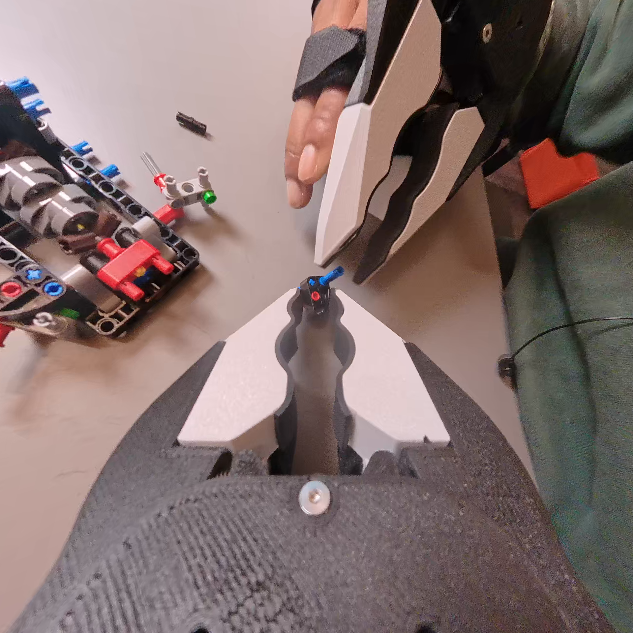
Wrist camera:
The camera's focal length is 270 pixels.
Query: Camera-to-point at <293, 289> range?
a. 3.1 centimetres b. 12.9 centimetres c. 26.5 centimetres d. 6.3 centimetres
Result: b.
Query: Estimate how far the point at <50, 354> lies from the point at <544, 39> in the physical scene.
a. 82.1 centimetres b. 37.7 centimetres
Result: b.
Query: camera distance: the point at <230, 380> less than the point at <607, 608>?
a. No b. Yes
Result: b.
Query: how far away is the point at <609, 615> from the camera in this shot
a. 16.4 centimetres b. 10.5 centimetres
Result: a.
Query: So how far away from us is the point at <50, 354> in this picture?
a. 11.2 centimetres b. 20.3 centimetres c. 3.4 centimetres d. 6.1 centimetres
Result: a.
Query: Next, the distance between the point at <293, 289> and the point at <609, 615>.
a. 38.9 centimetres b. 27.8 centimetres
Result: b.
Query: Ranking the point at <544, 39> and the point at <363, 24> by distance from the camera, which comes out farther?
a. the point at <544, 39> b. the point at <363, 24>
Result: a.
